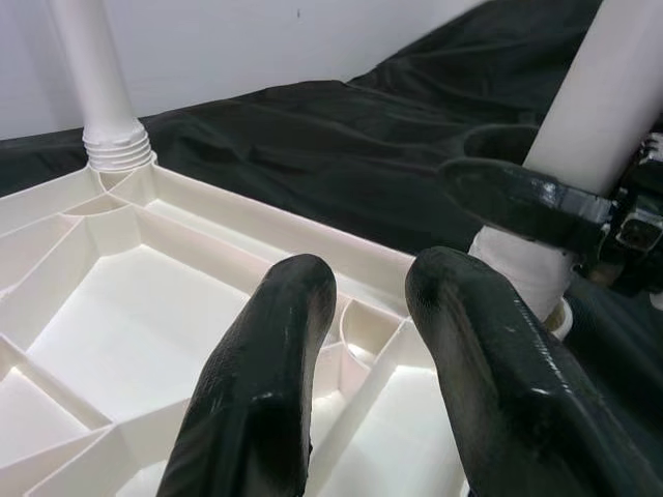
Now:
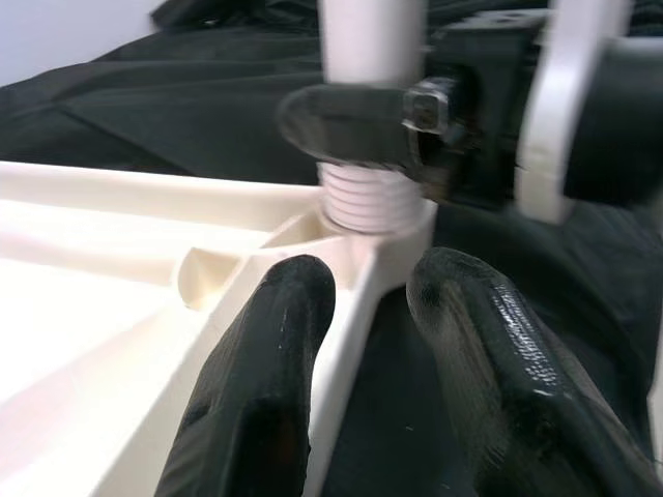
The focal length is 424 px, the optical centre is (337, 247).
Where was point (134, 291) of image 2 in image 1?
hidden
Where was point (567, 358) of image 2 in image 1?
on the gripper
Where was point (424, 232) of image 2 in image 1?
hidden
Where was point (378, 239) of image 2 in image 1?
hidden
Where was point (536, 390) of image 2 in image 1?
on the gripper
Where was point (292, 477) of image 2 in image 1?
on the gripper
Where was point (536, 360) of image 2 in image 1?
on the gripper
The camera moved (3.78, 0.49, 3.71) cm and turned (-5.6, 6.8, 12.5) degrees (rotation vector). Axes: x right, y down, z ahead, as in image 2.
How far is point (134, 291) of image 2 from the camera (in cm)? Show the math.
Match in image 1: hidden, so can't triangulate
Depth by eye ≈ 22.2 cm
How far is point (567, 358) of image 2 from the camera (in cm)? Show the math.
Match in image 1: it moves with the camera, so can't triangulate
Depth by eye ≈ 6.2 cm
